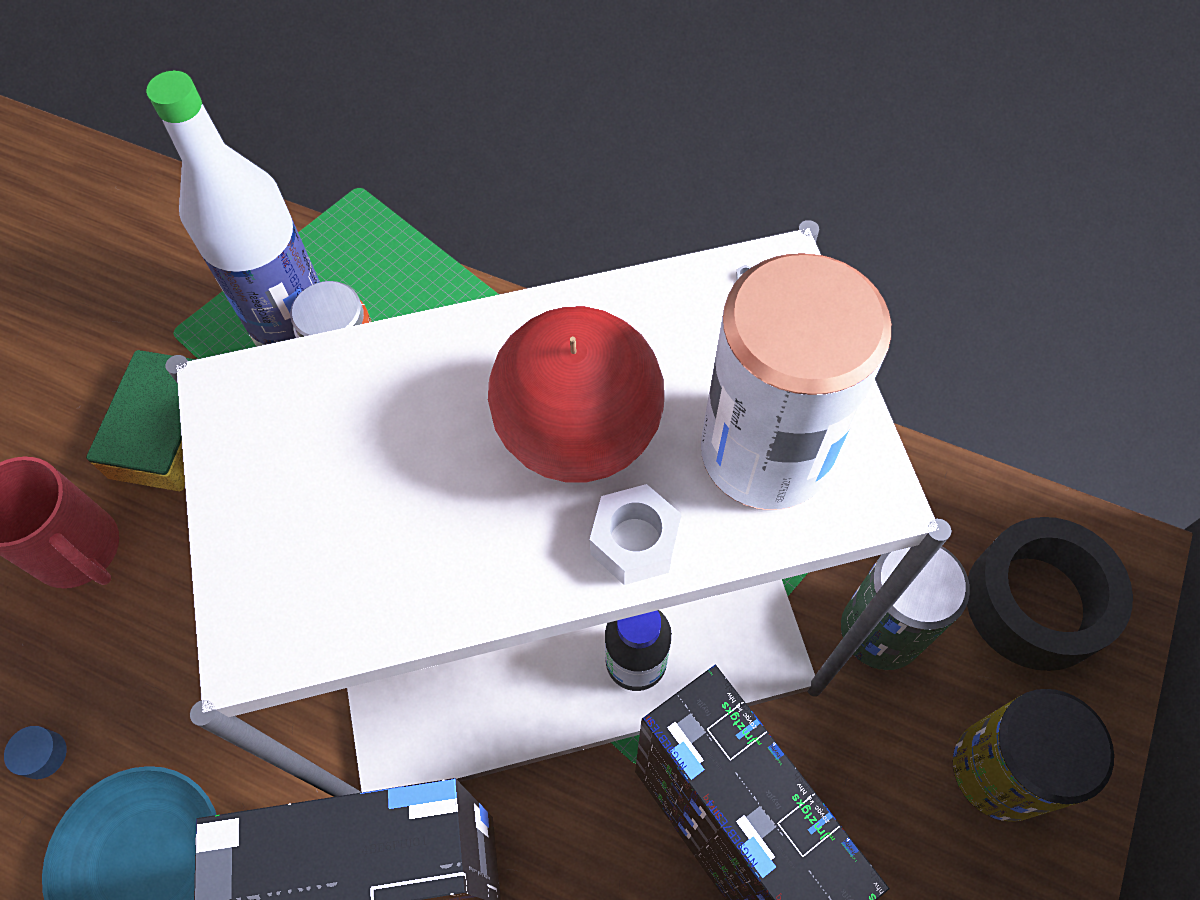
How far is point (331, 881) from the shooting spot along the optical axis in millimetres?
545

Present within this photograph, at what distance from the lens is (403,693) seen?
2.529 ft

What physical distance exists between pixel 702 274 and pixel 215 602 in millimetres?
301

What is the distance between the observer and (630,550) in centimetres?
48.0

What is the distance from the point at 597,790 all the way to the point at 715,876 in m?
0.109

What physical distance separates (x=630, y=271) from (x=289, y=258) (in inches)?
14.55

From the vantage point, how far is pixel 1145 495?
152.3cm

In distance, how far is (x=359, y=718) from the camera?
0.763 metres

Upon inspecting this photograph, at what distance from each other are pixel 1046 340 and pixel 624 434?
4.632 ft

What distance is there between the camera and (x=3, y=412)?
2.966ft

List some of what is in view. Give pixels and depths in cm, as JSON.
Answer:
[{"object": "cylinder", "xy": [35, 752], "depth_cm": 75.1}, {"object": "sponge", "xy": [142, 427], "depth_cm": 84.9}]

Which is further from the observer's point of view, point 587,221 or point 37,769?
point 587,221

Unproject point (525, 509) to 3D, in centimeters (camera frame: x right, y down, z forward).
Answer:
(-3.6, 2.9, 49.0)

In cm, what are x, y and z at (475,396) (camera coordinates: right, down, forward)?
(-6.4, -2.8, 51.8)

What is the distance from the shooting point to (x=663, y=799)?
0.702 m

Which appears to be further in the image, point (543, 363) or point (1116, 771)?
point (1116, 771)

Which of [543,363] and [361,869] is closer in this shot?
[543,363]

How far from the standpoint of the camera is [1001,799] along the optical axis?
0.693 m
